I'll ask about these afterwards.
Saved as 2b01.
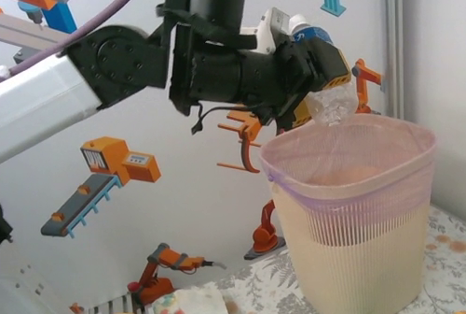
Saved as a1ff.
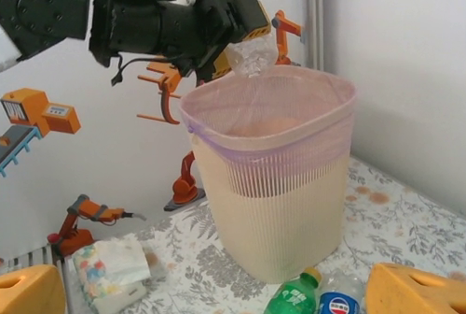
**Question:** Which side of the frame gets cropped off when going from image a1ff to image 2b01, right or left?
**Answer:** Right.

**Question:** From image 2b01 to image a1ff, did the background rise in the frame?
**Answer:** Yes.

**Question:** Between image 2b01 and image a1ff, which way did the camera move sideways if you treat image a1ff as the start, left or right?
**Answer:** Left.

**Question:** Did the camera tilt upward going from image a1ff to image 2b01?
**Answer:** Yes.

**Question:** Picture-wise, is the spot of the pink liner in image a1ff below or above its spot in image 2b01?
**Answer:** Above.

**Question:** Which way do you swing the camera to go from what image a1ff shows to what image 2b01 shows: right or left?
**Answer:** Left.

